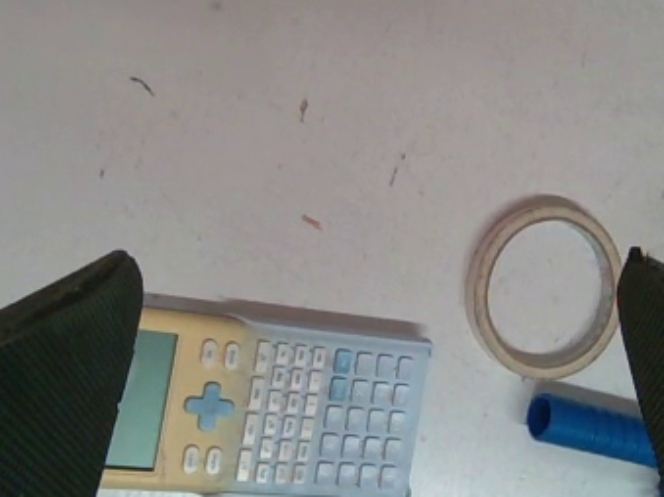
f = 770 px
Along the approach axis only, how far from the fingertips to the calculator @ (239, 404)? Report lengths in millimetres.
About 60mm.
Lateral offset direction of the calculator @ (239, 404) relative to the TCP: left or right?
Left.
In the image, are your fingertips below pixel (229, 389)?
No.
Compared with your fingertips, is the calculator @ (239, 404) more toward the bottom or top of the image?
Bottom.
